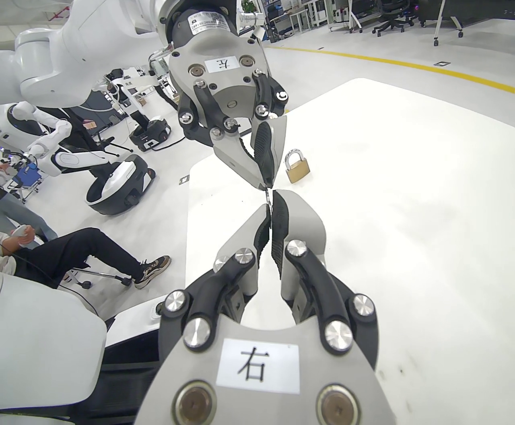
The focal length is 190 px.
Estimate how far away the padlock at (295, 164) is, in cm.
35.4
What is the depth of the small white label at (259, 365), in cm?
5.1
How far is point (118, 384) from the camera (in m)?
0.533
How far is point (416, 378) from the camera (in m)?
0.151
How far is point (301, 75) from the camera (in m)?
3.113
